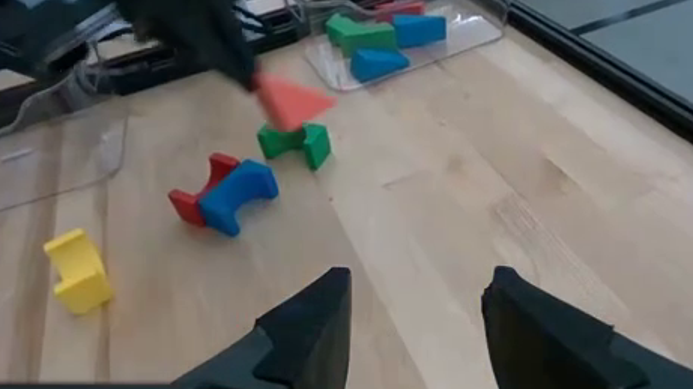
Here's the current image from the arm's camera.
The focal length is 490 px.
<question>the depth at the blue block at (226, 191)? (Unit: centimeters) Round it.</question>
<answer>41 centimeters</answer>
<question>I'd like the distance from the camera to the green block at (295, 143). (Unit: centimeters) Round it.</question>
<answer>47 centimeters</answer>
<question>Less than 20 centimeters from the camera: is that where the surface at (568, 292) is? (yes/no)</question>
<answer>no</answer>
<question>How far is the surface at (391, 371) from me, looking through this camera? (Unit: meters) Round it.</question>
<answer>0.30 meters</answer>
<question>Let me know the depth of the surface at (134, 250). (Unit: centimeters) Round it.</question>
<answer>42 centimeters</answer>
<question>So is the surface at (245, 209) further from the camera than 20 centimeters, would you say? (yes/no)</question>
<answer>yes</answer>
